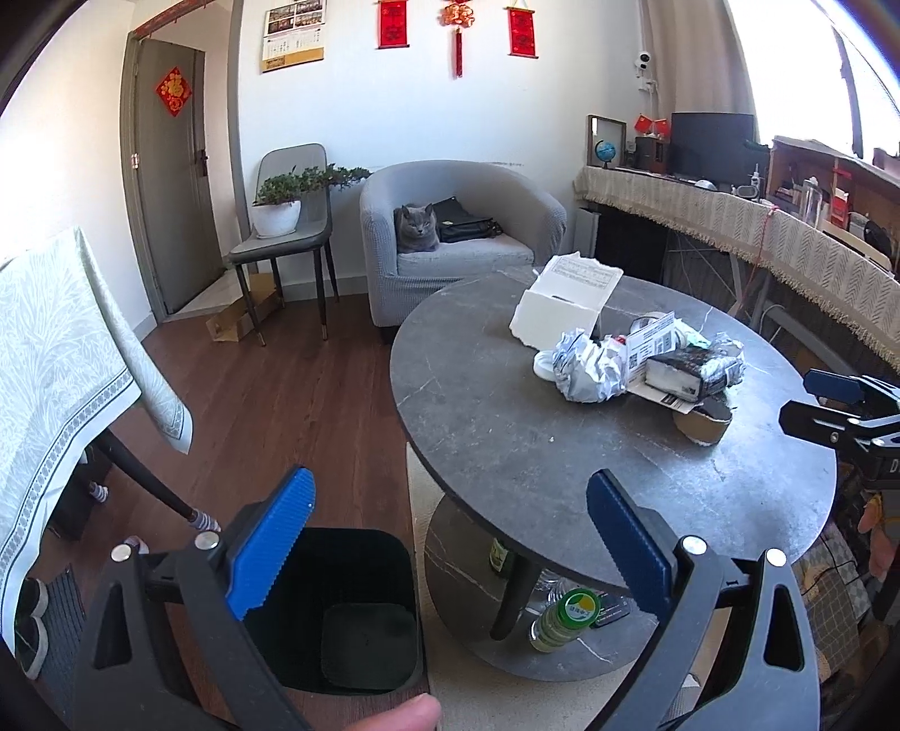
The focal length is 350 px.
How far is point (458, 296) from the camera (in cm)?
39.4
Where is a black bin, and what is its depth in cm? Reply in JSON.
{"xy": [336, 625], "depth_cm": 48.5}
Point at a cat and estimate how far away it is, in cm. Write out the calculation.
Pixel: (417, 224)
Opposite edges: (396, 230), (436, 226)
Size in pixels = sqrt((436 - 396)^2 + (230 - 226)^2) = 40 px
Actual size ≈ 12.6 cm
Distance = focal length * actual size / size in pixels = 350 * 12.6 / 40 = 110.2 cm
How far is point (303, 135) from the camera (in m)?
1.248
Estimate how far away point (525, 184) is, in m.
1.171
